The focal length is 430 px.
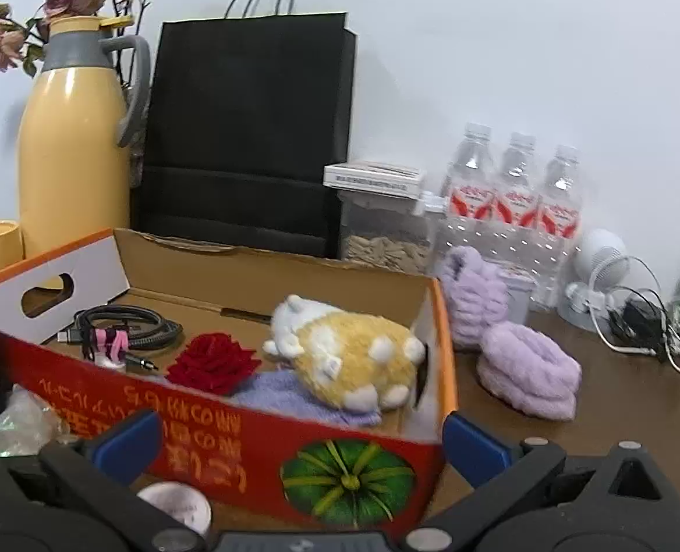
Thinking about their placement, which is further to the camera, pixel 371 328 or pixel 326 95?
pixel 326 95

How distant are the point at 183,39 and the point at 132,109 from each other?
0.153 m

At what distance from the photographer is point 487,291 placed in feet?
1.259

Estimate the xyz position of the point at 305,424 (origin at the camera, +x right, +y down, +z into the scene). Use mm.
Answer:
(-13, 59, 164)

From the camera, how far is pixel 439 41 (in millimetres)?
515

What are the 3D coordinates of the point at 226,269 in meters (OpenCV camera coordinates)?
(-0.106, -0.007, 0.400)

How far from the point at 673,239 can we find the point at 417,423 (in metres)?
0.583

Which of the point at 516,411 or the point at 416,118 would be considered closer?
the point at 516,411

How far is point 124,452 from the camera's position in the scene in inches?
3.77

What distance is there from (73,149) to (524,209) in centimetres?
52.8

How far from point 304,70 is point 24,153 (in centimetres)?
32.6

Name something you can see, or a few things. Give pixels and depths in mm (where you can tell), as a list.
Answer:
- bench [594, 450]
- cardboard box [210, 415]: 171 mm

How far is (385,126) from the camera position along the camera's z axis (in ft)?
1.849

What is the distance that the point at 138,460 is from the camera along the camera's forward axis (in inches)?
4.03

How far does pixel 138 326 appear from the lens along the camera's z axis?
0.349 m

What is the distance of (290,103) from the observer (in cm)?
46.4

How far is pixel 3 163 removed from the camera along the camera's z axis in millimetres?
678

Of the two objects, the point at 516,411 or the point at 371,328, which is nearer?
the point at 371,328
